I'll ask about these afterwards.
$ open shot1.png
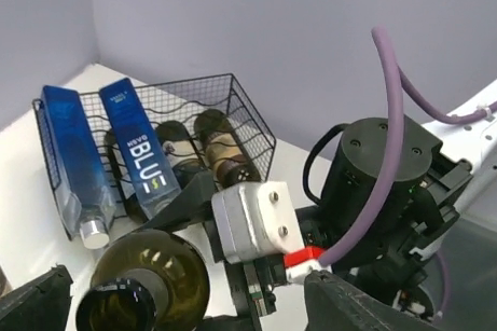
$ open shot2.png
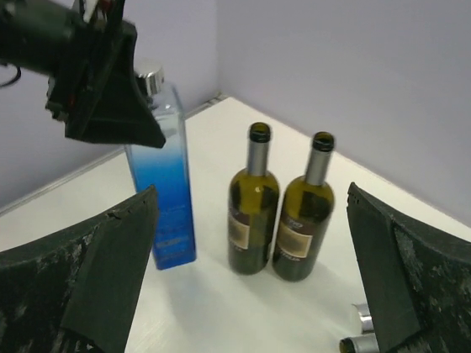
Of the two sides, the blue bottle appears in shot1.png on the left.
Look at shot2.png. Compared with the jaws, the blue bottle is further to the left in the image.
